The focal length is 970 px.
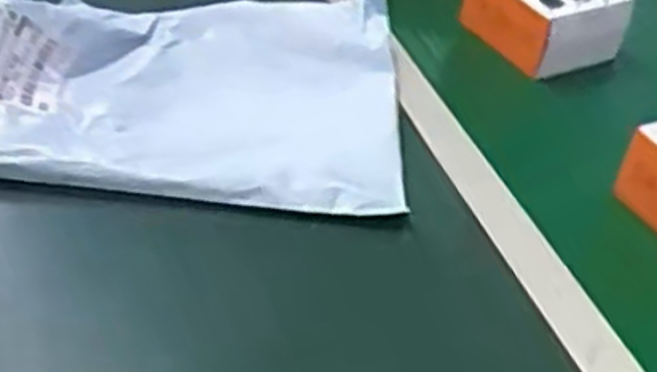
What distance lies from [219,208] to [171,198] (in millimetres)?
34

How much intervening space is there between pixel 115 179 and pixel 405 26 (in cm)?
37.7

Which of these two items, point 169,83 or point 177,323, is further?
point 169,83

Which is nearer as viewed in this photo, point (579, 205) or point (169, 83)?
point (169, 83)

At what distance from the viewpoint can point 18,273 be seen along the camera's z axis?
0.641 meters

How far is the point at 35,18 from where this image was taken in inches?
28.85

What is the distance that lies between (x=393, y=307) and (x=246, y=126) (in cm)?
17.4

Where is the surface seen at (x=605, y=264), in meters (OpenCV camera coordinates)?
(0.279, 0.079, 1.001)

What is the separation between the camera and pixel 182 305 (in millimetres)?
638

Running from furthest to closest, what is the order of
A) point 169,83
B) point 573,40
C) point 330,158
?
point 573,40 → point 169,83 → point 330,158

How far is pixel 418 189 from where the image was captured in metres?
0.697

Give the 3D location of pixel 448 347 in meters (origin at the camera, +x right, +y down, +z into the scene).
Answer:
(0.078, 0.104, 0.631)

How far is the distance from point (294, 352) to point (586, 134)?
441 mm

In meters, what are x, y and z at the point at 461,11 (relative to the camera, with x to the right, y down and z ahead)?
(0.119, -0.156, 0.887)

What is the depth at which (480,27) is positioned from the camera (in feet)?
2.948

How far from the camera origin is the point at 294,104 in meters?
0.738

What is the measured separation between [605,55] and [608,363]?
1.189 ft

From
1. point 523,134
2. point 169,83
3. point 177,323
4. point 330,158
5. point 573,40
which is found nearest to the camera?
point 177,323

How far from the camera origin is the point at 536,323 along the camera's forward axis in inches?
25.26

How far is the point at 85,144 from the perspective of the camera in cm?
69.1

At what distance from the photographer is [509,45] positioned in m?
0.882

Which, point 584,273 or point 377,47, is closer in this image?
point 377,47
